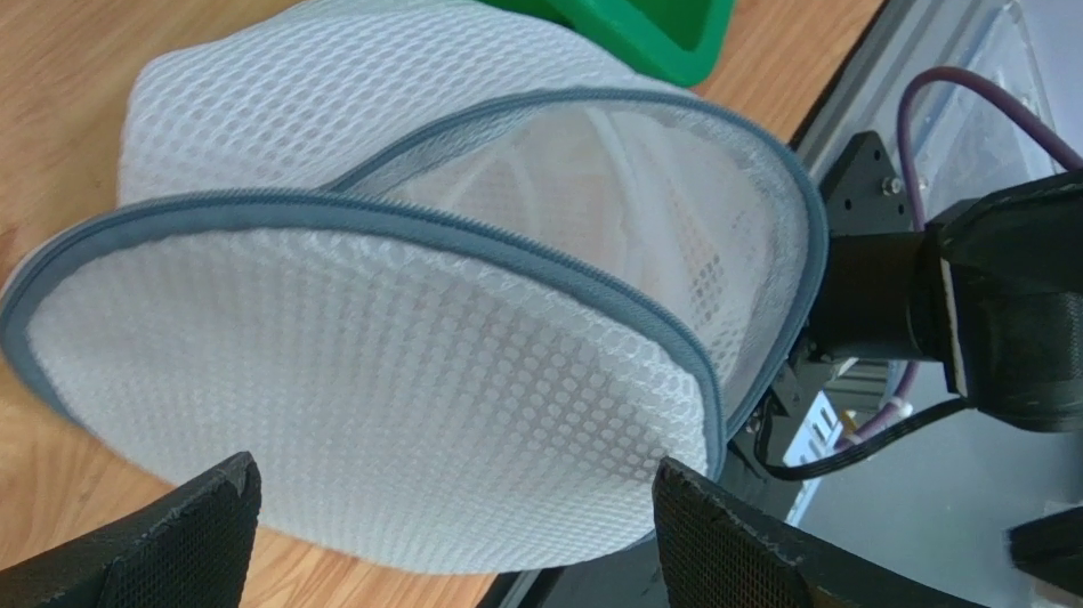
Input: Judging by the image, how wide do you think the laundry bag at 439,282 is? I need it in cm. Digits only.
Output: 13.9
Input: Checking: how far is the laundry bag at 439,282 from my camera right now? I need it in cm. Digits only.
Output: 11.6
